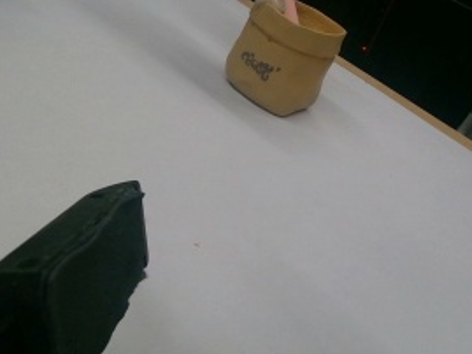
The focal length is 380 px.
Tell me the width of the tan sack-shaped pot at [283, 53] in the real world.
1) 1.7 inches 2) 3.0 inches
2) 3.0 inches
